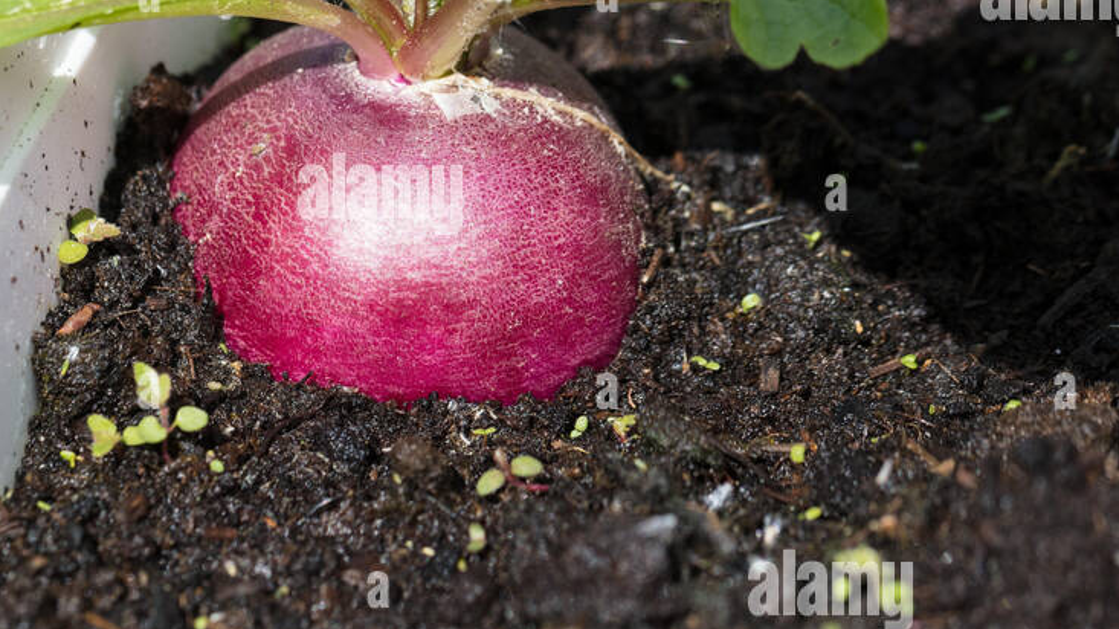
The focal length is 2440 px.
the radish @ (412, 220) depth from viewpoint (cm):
19
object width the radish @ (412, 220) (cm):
4
